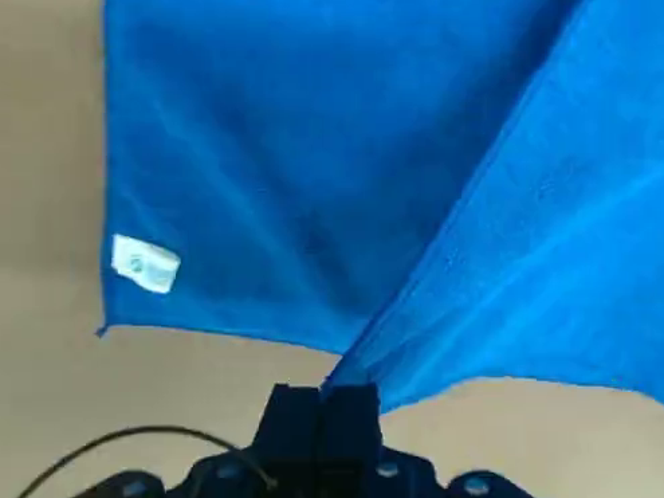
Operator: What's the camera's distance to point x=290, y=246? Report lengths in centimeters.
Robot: Approximately 27.1 cm
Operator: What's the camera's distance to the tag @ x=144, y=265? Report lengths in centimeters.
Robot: Approximately 26.9 cm
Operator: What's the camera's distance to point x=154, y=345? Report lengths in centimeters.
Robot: Approximately 30.2 cm
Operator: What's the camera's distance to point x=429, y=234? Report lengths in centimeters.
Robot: Approximately 27.3 cm
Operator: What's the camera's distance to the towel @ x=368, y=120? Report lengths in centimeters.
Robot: Approximately 24.1 cm
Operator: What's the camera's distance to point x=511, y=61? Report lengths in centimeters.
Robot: Approximately 23.1 cm
